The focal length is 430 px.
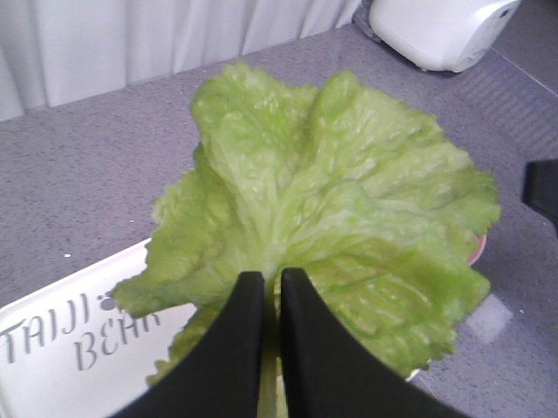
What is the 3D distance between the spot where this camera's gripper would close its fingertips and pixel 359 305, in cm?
2.6

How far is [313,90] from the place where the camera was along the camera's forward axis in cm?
16.6

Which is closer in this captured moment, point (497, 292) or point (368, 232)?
point (368, 232)

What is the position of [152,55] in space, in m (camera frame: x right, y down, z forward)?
(-0.166, -0.194, 0.616)

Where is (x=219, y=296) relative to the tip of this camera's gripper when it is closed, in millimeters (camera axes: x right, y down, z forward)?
(-14, 0, 3)

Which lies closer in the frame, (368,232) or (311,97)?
(368,232)

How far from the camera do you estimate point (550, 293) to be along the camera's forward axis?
1.835 feet

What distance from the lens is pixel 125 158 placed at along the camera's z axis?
0.534 meters

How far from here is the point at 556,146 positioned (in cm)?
76.4

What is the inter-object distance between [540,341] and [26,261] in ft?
1.893

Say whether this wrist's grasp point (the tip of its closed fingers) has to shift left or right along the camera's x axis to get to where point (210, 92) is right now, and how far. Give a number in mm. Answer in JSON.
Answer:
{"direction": "left", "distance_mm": 22}

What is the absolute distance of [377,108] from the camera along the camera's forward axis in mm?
157

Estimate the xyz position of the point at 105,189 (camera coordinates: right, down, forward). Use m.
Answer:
(-0.188, -0.002, 0.500)

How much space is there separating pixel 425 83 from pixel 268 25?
30.7 cm

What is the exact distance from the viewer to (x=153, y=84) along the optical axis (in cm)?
62.8

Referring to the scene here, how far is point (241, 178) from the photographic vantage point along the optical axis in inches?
5.43

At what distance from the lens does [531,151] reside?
0.738 metres

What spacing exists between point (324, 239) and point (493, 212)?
55 mm

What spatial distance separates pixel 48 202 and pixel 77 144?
9.1cm

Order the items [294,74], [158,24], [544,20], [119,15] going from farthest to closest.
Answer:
[544,20]
[294,74]
[158,24]
[119,15]

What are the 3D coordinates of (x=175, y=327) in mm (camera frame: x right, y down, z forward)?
(-89, 132, 416)

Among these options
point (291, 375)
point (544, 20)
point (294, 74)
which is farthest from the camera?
point (544, 20)

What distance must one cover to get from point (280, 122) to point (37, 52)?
18.01 inches

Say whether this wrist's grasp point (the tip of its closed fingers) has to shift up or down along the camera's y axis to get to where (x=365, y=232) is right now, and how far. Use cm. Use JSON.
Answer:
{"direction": "up", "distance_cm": 1.8}

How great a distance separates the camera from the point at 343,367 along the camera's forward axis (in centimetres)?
7.2

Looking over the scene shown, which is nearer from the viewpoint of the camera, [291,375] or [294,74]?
[291,375]

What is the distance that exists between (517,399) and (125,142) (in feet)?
1.764
